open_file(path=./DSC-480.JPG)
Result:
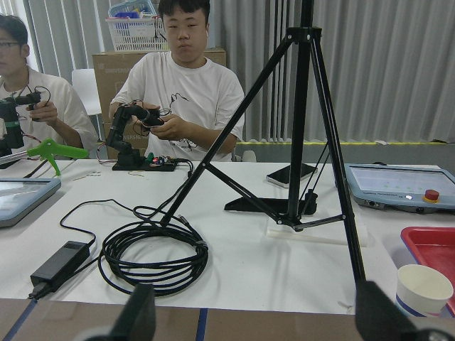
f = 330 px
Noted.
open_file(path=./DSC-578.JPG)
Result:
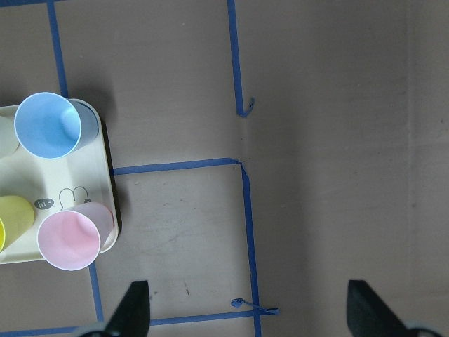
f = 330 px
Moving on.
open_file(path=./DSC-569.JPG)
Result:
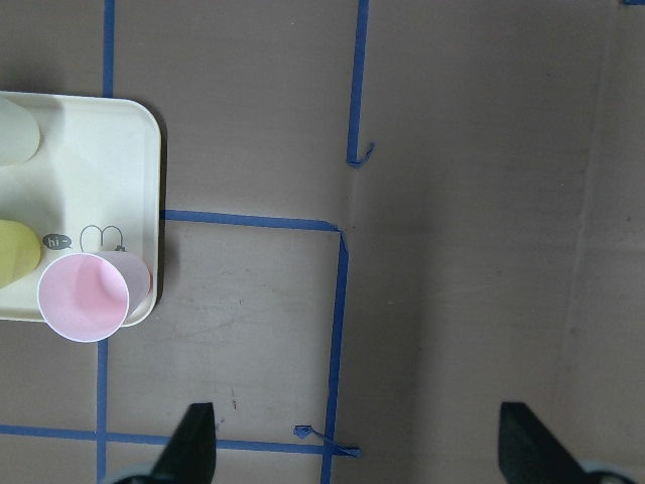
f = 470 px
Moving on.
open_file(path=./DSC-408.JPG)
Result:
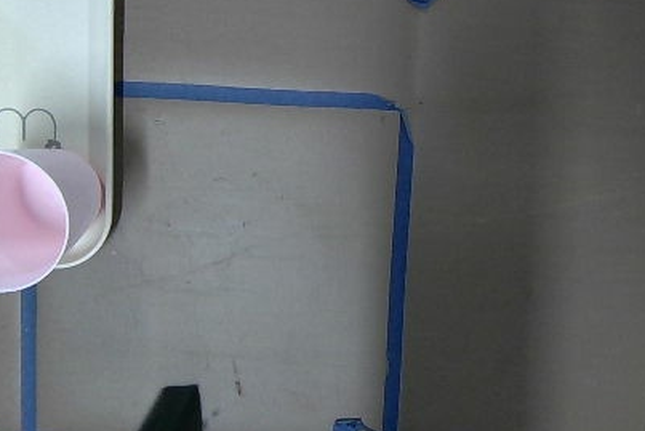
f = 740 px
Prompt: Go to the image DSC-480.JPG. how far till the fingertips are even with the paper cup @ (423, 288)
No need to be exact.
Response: 29 cm.

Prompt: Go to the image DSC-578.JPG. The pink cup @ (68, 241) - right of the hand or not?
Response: Nope.

